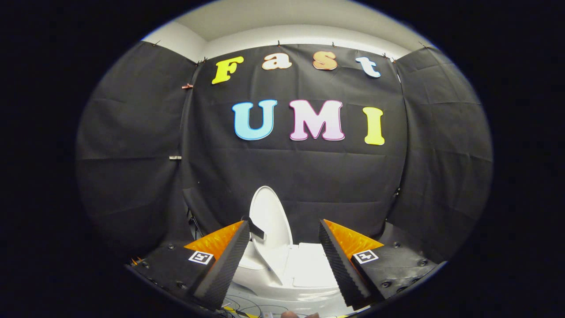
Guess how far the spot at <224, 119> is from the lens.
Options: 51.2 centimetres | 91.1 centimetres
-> 91.1 centimetres
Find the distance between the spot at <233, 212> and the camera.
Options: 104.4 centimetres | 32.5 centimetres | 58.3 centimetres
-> 104.4 centimetres
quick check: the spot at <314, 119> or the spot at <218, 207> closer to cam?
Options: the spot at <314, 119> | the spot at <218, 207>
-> the spot at <314, 119>
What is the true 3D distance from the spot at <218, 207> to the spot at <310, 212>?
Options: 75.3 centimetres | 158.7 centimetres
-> 75.3 centimetres
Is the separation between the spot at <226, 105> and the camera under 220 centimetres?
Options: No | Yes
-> Yes
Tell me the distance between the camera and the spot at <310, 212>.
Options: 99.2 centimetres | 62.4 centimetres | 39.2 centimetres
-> 99.2 centimetres
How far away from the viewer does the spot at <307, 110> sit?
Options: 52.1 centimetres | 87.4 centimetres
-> 87.4 centimetres
